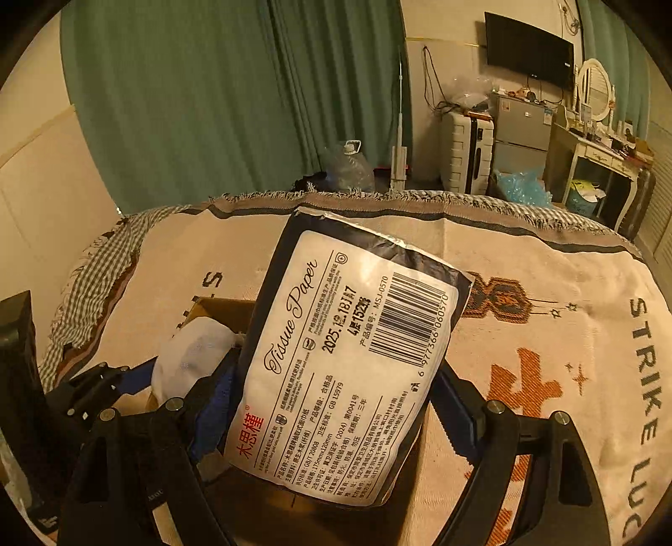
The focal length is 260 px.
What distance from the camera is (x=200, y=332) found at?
16.3 cm

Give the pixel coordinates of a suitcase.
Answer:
[465,150]

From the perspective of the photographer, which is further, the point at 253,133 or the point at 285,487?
the point at 253,133

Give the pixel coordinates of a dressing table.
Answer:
(597, 150)

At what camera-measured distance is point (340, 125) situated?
5.827 ft

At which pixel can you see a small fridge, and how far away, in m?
[521,129], 1.046 m

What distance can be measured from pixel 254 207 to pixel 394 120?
1666mm

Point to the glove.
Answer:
(189, 357)

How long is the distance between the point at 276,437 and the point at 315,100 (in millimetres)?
2139

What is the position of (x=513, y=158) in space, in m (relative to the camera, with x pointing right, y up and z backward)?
(1.097, 0.765, -1.184)

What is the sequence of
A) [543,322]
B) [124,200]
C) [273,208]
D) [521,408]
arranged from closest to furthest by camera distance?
[521,408], [543,322], [273,208], [124,200]

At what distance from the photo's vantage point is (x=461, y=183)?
143.9 centimetres

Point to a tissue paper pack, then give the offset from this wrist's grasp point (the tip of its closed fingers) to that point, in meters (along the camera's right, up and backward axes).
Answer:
[347, 357], offset (0.003, 0.010, 0.041)

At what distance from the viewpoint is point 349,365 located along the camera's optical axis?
88mm

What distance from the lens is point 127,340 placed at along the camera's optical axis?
1.010 ft

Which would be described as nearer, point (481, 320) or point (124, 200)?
point (481, 320)

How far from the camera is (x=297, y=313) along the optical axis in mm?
90

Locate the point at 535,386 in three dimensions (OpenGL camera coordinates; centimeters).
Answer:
(22.7, -11.8, -21.1)

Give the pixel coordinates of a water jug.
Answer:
(347, 168)

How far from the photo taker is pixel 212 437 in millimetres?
70

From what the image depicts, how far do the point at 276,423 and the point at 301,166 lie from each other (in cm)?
216.9

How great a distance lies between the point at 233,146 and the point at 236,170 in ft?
0.46

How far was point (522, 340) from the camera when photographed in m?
0.25
